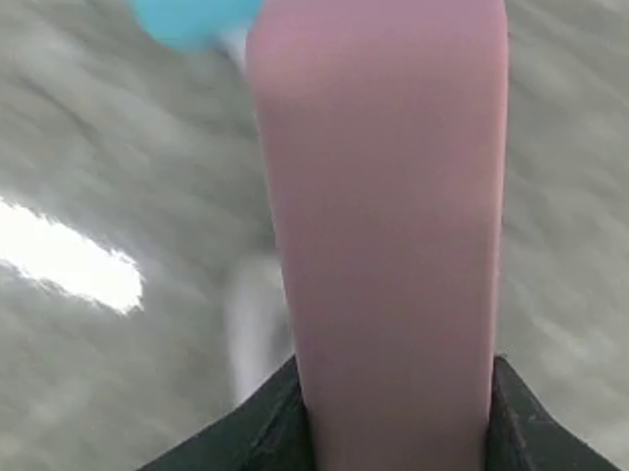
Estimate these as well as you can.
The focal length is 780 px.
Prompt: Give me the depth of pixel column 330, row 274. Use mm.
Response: Somewhere near 101 mm.

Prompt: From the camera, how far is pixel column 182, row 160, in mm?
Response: Estimated at 244 mm.

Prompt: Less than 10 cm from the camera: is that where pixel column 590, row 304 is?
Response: No.

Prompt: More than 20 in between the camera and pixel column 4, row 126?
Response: No.

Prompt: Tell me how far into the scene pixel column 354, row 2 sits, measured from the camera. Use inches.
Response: 3.5 in or so.

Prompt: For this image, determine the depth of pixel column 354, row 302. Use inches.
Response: It's about 4.0 in away.

